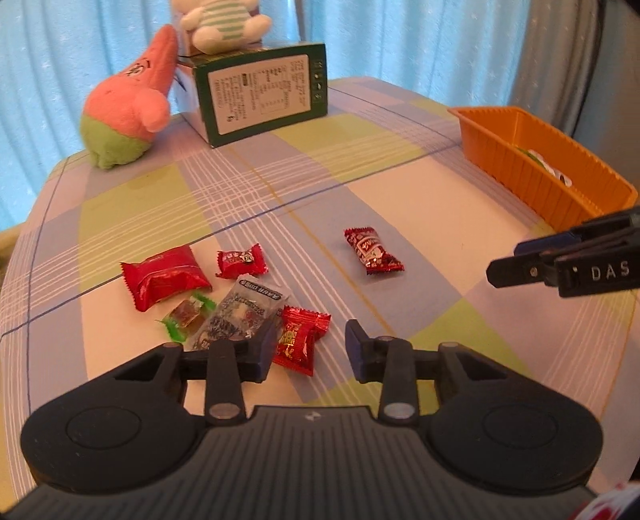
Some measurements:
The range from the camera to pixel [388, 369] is 3 in.
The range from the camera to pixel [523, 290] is 9 in.
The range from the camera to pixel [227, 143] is 16 in.
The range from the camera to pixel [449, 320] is 8 in.
